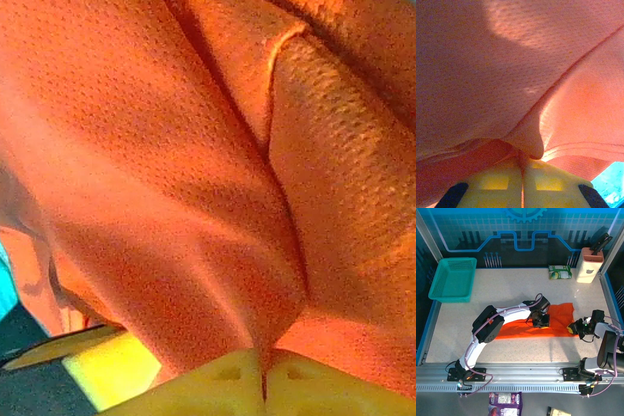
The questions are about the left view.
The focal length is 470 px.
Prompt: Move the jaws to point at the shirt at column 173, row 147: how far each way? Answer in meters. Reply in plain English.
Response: Needs 0.016 metres left and 0.044 metres up to point at the shirt at column 173, row 147.

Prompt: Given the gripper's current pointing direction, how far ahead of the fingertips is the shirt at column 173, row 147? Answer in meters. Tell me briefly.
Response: 0.010 metres forward.

